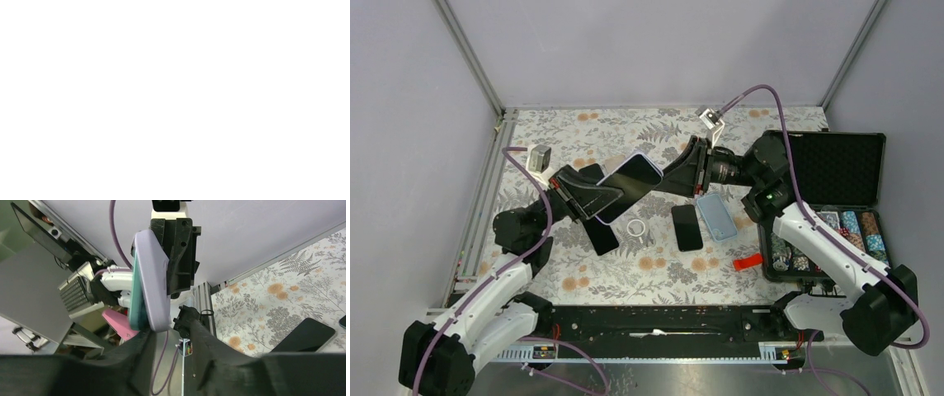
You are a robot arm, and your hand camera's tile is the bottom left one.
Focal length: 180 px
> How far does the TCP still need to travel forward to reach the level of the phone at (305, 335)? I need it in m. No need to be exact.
0.12 m
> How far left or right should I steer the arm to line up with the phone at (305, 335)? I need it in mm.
312 mm to the right
